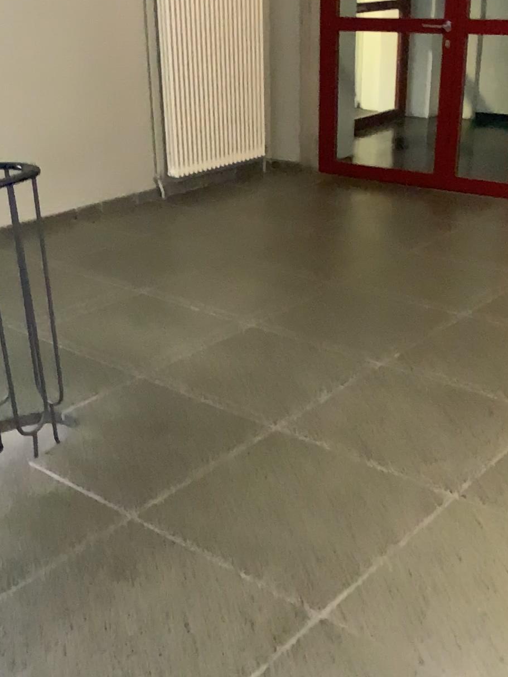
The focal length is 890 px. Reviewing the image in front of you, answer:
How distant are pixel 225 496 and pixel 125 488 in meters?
0.32

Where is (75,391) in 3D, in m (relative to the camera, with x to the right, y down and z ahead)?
(-0.67, 0.20, 3.34)

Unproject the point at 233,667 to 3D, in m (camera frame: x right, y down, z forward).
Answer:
(-0.05, 0.75, 2.02)

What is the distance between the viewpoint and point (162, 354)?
3659mm

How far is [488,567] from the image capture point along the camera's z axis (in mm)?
2336

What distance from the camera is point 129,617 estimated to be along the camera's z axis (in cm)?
219

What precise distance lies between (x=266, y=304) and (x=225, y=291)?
27 centimetres

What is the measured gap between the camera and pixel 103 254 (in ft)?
16.3

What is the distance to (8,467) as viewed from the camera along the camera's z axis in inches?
111

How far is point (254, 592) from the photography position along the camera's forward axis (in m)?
2.27

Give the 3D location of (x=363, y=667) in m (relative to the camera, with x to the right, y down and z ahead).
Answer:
(0.25, 0.75, 2.01)

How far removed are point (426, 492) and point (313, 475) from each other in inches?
13.8

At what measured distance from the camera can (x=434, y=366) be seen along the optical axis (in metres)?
3.48

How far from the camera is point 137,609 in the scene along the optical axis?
7.29 ft

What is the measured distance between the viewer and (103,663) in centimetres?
204
